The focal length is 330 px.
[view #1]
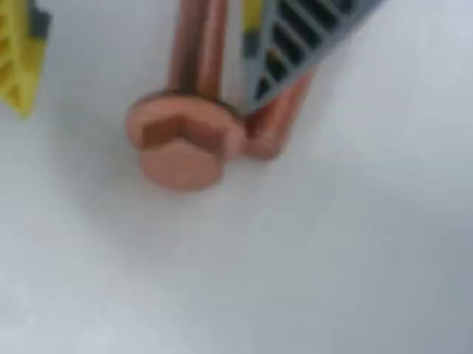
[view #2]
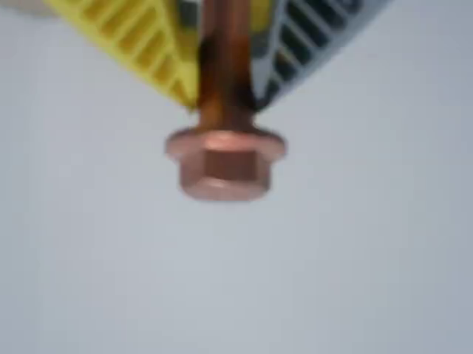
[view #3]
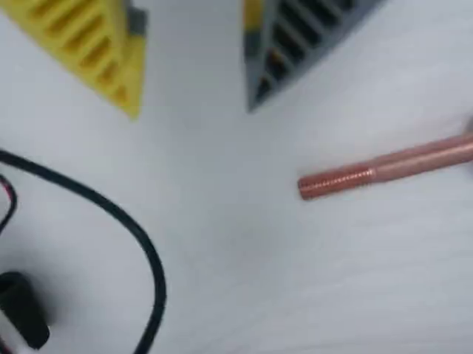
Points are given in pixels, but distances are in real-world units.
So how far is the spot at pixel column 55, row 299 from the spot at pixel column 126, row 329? 5.4cm.
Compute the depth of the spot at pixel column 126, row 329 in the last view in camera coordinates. 23.0cm.
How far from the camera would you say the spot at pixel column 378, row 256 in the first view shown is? 15.1cm.
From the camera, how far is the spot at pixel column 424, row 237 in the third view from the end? 14.4cm.
